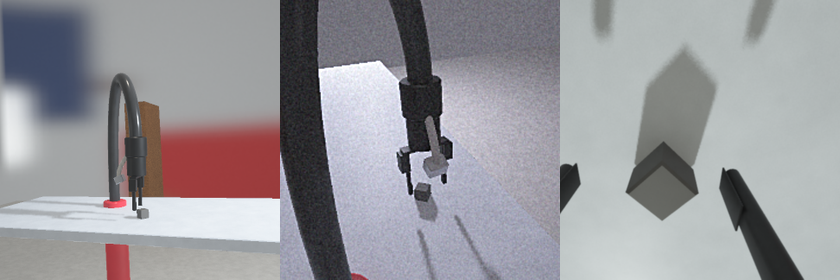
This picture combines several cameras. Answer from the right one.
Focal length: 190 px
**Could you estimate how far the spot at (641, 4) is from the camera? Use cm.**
8.9 cm

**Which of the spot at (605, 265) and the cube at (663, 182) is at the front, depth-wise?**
the cube at (663, 182)

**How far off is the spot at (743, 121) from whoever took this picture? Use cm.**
12.1 cm

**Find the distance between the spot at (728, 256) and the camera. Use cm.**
16.5 cm

